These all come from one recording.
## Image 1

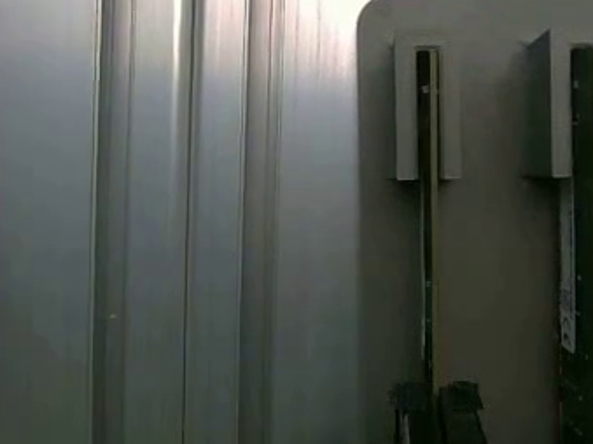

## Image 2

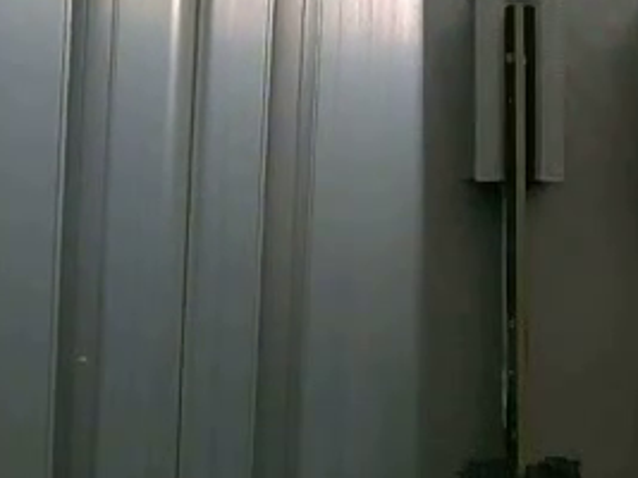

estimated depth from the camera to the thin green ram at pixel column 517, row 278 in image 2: 0.163 m
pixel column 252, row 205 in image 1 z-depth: 0.191 m
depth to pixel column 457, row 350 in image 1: 0.181 m
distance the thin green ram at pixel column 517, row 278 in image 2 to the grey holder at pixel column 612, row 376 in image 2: 0.033 m
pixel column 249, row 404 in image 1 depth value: 0.194 m
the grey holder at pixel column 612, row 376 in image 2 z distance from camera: 0.178 m
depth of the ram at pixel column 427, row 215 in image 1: 0.172 m
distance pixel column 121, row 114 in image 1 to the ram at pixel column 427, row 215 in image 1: 0.087 m
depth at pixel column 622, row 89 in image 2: 0.174 m
